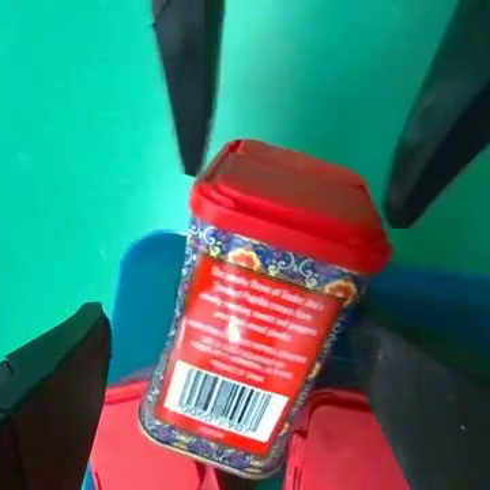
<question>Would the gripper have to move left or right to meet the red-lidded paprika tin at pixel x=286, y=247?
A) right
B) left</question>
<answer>A</answer>
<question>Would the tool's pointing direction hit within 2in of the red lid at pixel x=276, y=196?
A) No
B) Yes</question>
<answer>B</answer>
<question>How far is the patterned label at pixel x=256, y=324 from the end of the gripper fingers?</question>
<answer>10mm</answer>
